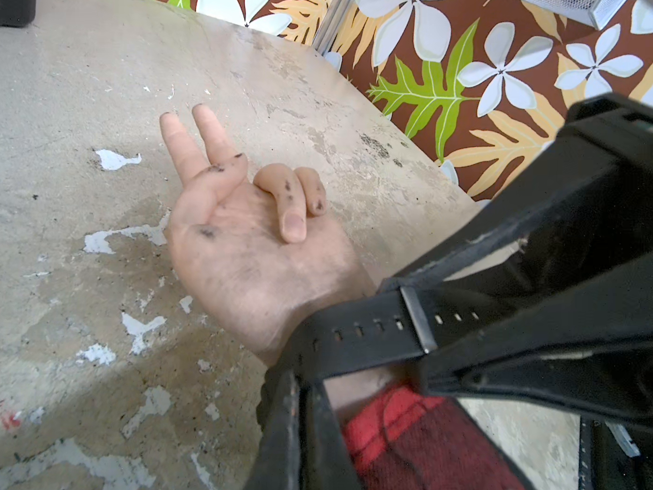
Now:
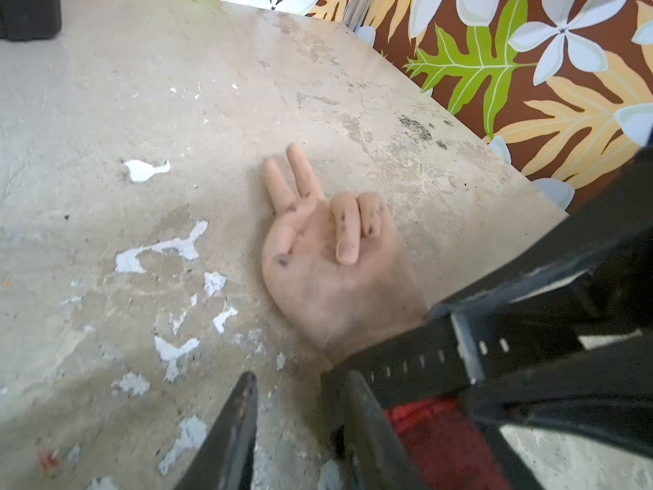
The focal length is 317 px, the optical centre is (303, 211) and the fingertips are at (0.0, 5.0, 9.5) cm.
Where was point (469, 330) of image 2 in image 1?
[419, 303]
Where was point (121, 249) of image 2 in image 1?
[90, 230]
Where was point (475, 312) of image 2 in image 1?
[424, 285]
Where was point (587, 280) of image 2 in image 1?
[519, 257]
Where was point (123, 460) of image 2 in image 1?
[87, 423]
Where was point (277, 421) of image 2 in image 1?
[239, 393]
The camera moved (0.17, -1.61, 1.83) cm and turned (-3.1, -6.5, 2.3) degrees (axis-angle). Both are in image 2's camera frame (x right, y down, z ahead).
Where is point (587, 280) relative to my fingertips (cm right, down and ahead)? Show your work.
Match in image 1: (519, 257)
Lens distortion: small
Corrected for the turn = (519, 257) rotated by (3.1, 6.5, -2.3) degrees = (576, 233)
Disparity in y = 233 - 280 = -47 px
Pixels from centre = 233 - 211 = 22 px
Depth = (focal length · move down - pixels from centre · move ahead) / disparity = (317 · (-1.61) - 22 · 1.83) / (-47) = (-510.37 - 40.26) / (-47) = -550.63 / (-47) = 11.7 cm
Right of the camera = (x - centre x) · depth / focal length = (587 - 303) · 11.7 / 317 = 10.5 cm
Down from the camera = (y - centre y) · depth / focal length = (280 - 211) · 11.7 / 317 = 2.5 cm
From the fingertips = (right, down, depth) - fingertips = (10.5, 2.5, 11.7) - (0.0, 5.0, 9.5) = (10.5, -2.5, 2.2) cm
Would closing now pinch that exact spot? no
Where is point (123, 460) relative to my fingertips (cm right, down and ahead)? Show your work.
Match in image 1: (87, 423)
Lens distortion: small
Corrected for the turn = (87, 423) rotated by (3.1, 6.5, -2.3) degrees = (149, 394)
Disparity in y = 394 - 460 = -66 px
Pixels from centre = 394 - 211 = 183 px
Depth = (focal length · move down - pixels from centre · move ahead) / disparity = (317 · (-1.61) - 183 · 1.83) / (-66) = (-510.37 - 334.89) / (-66) = -845.26 / (-66) = 12.8 cm
Right of the camera ≈ -7.3 cm
Down from the camera ≈ 9.4 cm
From the fingertips = (right, down, depth) - fingertips = (-7.3, 9.4, 12.8) - (0.0, 5.0, 9.5) = (-7.3, 4.4, 3.3) cm
Would closing now pinch that exact spot? no
